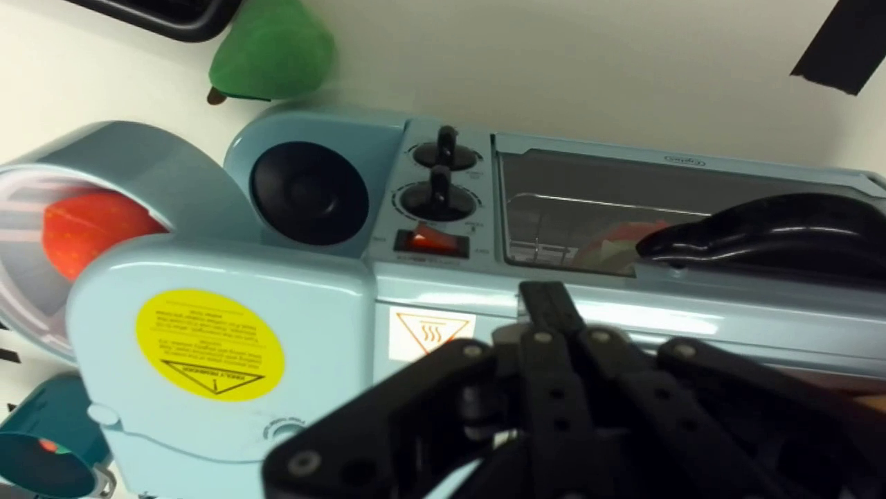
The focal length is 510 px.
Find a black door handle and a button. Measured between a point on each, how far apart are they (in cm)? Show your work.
Black door handle: pixel (775, 235), depth ≈ 20.3 cm
Button: pixel (432, 240), depth ≈ 21.0 cm
Difference in the image plane ≈ 13.7 cm
Depth difference = 21.0 − 20.3 = 0.7 cm
Total distance = √(difference in the image plane² + depth difference²) = √(13.7² + 0.7²) = 13.7 cm
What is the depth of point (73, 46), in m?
0.36
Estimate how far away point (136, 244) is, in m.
0.20
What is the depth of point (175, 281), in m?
0.20
